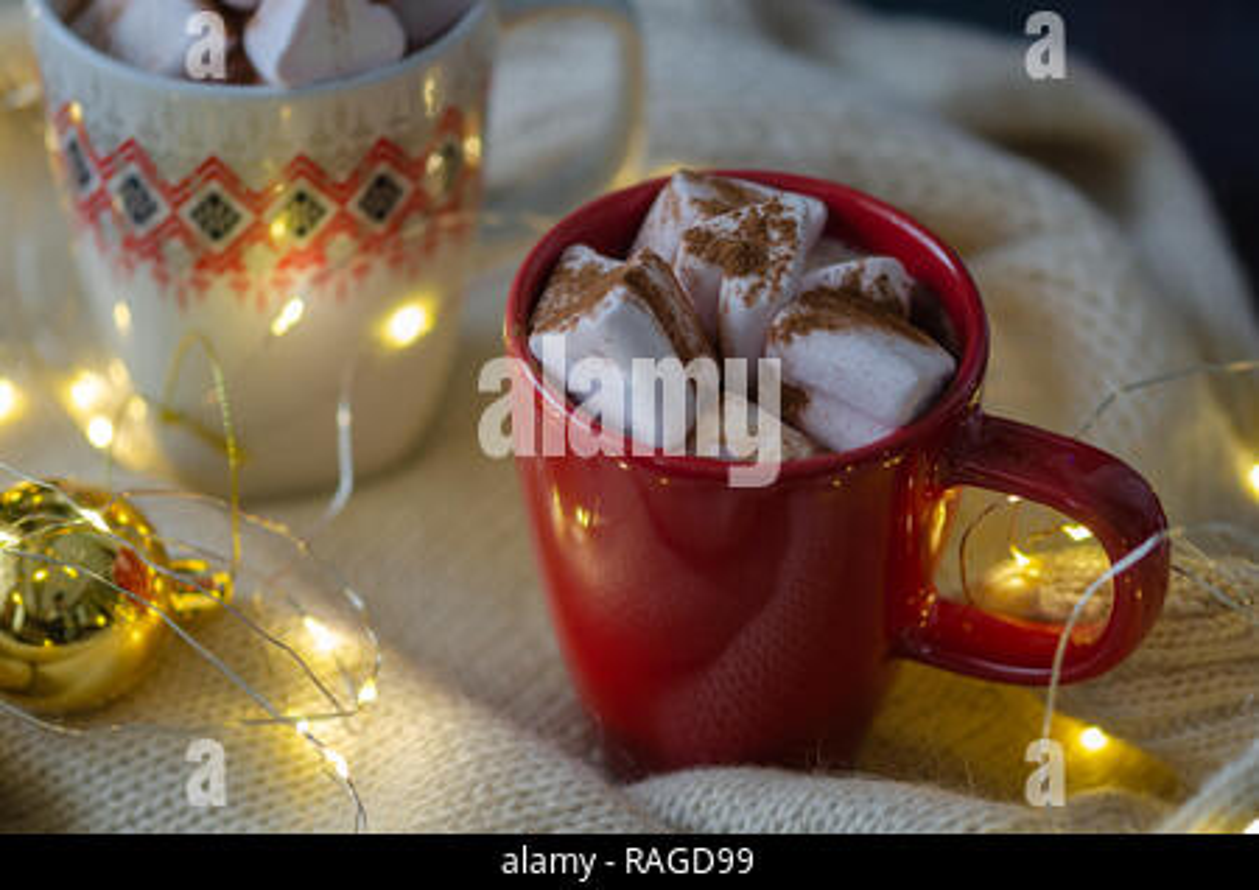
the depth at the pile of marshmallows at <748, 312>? 0.404 m
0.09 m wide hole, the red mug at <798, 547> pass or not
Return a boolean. false
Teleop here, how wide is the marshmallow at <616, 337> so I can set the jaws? 0.027 m
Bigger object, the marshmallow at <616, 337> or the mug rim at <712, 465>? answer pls the mug rim
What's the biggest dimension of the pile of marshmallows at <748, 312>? 0.070 m
